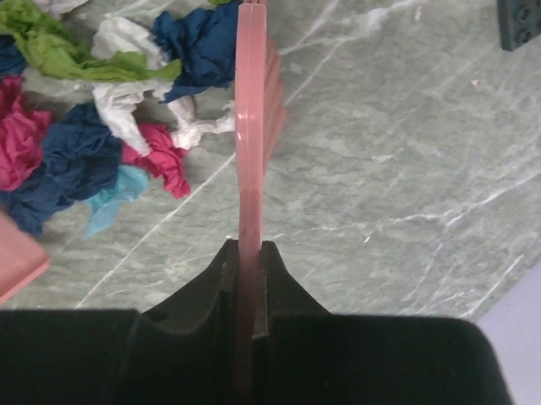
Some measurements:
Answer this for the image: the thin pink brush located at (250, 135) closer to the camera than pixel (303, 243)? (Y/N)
Y
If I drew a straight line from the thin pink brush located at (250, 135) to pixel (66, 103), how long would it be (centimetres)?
13.7 centimeters
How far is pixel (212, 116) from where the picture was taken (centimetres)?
23.3 centimeters
